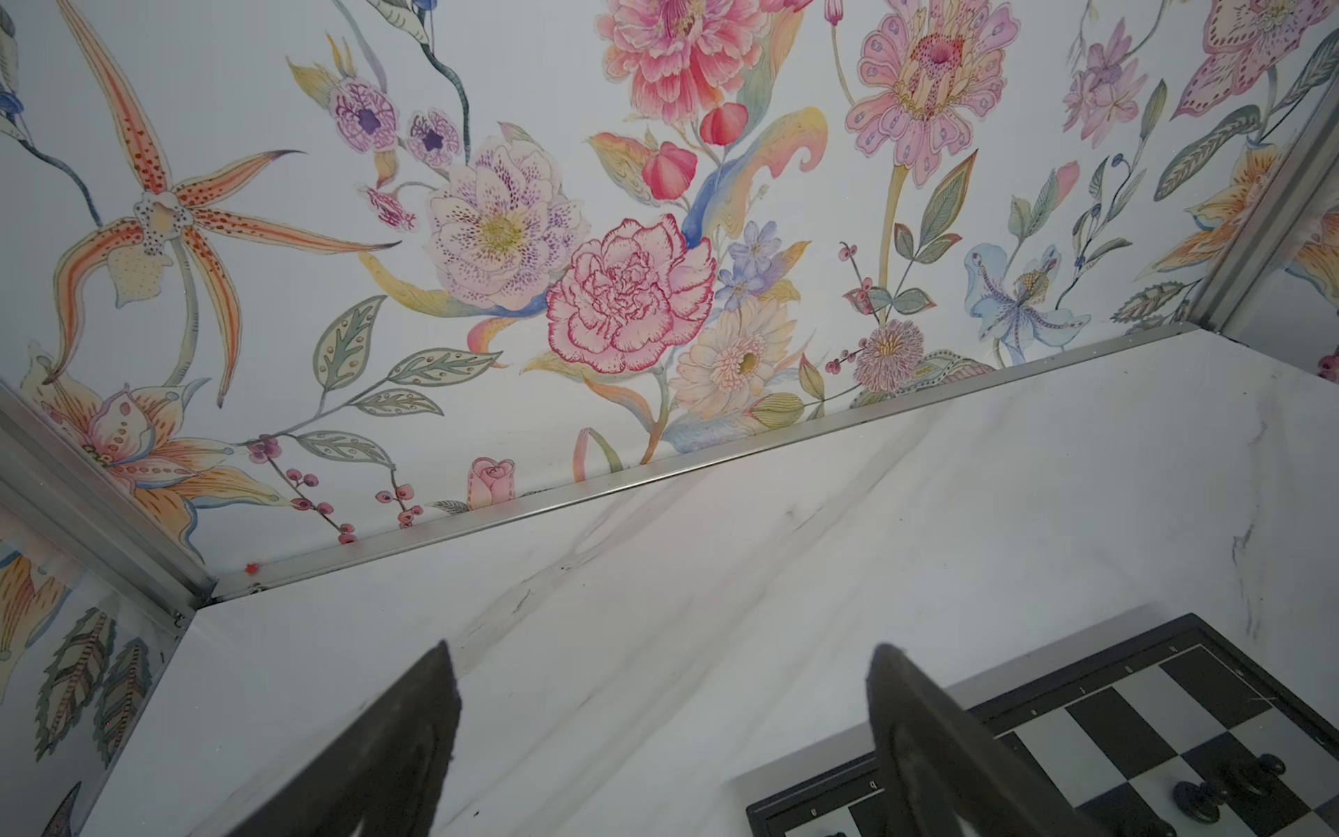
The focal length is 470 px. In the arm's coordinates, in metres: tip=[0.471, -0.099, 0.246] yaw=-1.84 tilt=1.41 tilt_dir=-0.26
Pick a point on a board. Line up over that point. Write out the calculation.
Board: pixel (1095, 737)
Where the gripper would land: below the picture
Error right in the picture ≈ 0.227 m
Error up in the picture ≈ 0.060 m
Picture right, in the arm's axes = (cos(yaw), sin(yaw)) = (cos(-1.84), sin(-1.84)) = (-0.266, -0.964)
Picture up, in the arm's axes = (-sin(yaw), cos(yaw)) = (0.964, -0.266)
Move = error right · picture right + error up · picture up = 0.227 · (-0.266, -0.964) + 0.060 · (0.964, -0.266) = (-0.003, -0.235) m
Target = tip + move = (0.471, -0.099) + (-0.003, -0.235) = (0.468, -0.334) m
Distance to move = √((-0.003)² + (-0.235)²) = 0.235 m
Lined up already (within 0.02 m)? 0.235 ≥ 0.02, so no
